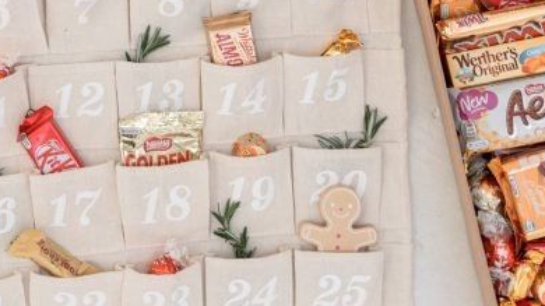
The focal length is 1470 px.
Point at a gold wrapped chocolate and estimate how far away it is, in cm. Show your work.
Pixel: (49, 255)
Edges: (14, 239), (92, 274)
Size in pixels = √((92 − 14)² + (274 − 239)²) = 85 px
Real size ≈ 6.6 cm
Distance from the camera = focal length × real size ÷ size in pixels = 1470 × 6.6 ÷ 85 = 114.1 cm
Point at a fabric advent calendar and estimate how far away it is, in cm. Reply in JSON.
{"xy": [83, 31], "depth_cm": 114.5}
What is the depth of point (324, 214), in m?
1.147
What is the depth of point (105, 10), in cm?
114.5
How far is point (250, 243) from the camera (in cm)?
115.8
